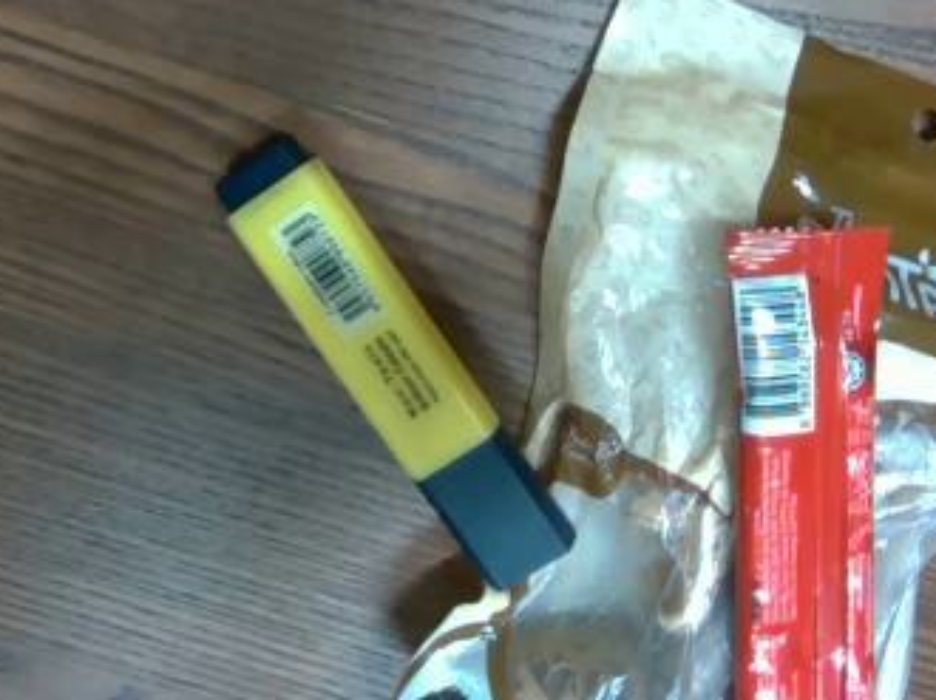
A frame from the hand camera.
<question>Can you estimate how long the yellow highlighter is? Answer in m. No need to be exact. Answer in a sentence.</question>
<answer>At full length, the yellow highlighter measures close to 0.12 m.</answer>
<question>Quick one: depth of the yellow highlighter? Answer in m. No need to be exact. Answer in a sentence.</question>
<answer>Measured from the camera, the yellow highlighter is 0.20 m away.</answer>
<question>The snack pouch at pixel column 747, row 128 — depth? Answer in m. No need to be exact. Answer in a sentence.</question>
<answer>The distance from the camera to the snack pouch at pixel column 747, row 128 is 0.20 m.</answer>
